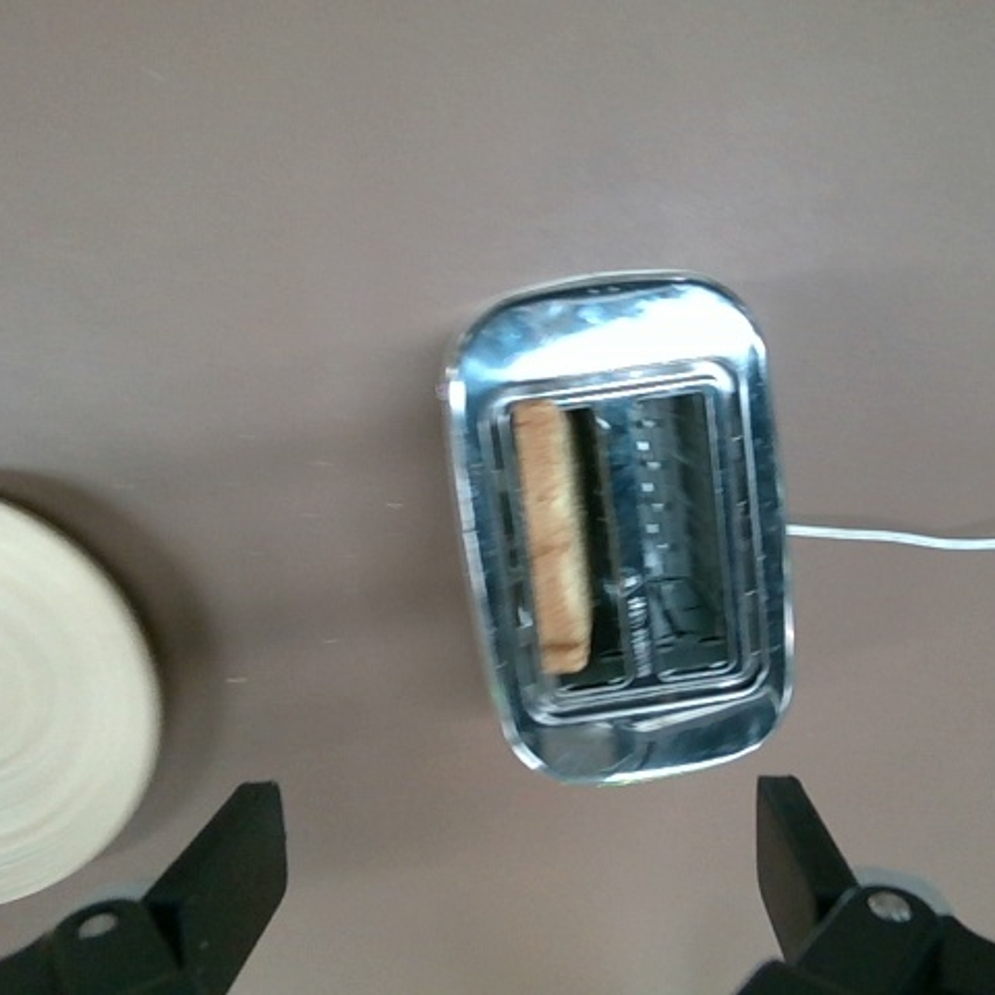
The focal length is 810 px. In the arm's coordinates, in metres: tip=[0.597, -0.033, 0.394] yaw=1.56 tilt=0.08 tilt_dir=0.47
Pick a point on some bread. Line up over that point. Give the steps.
Bread: at (544, 440)
Spot straight below the gripper: (530, 552)
Offset right in the image: about 0.007 m
Offset up in the image: about 0.049 m
Image right, in the arm's axes = (cos(yaw), sin(yaw)) = (cos(1.56), sin(1.56)) = (0.011, 1.000)
Image up, in the arm's axes = (-sin(yaw), cos(yaw)) = (-1.000, 0.011)
Move = offset right * image right + offset up * image up = 0.007 * (0.011, 1.000) + 0.049 * (-1.000, 0.011) = (-0.049, 0.008) m
Target = tip + move = (0.597, -0.033) + (-0.049, 0.008) = (0.548, -0.025) m
Length of the move = sqrt((-0.049)^2 + 0.008^2) = 0.050 m
Lined up before moving (within 0.02 m)? 0.050 >= 0.02, so no
